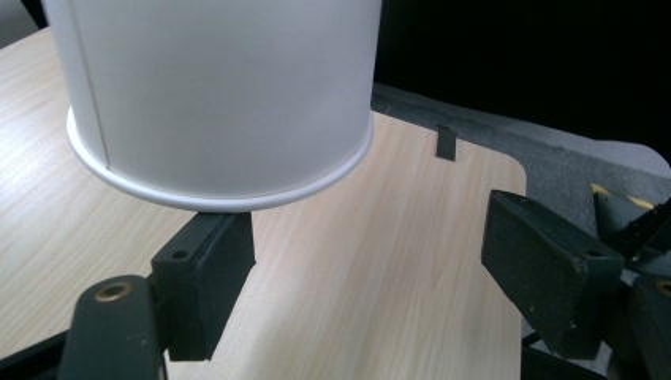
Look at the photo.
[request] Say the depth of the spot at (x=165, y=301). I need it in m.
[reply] 0.066 metres
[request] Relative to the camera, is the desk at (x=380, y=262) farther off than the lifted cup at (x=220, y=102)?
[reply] yes
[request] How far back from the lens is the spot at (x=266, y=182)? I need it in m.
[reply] 0.084 metres
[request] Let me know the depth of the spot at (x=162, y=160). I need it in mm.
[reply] 76 millimetres
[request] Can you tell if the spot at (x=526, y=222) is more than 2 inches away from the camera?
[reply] yes
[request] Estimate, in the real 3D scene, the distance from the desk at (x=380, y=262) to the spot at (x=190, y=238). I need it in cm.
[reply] 22.0 centimetres
